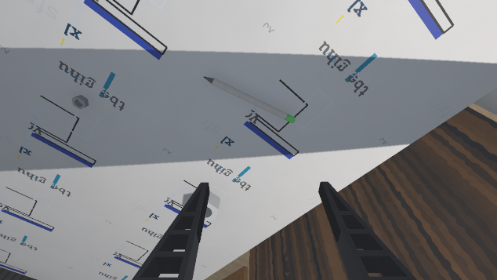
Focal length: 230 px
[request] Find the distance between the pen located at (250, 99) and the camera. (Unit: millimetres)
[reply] That's 243 mm.
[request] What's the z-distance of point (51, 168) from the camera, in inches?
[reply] Looks like 12.3 in.
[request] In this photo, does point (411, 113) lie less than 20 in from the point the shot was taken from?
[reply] Yes
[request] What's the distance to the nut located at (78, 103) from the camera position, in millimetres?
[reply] Close to 257 mm.
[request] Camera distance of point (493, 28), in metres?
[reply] Roughly 0.207 m from the viewpoint.
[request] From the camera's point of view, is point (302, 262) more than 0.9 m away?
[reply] No
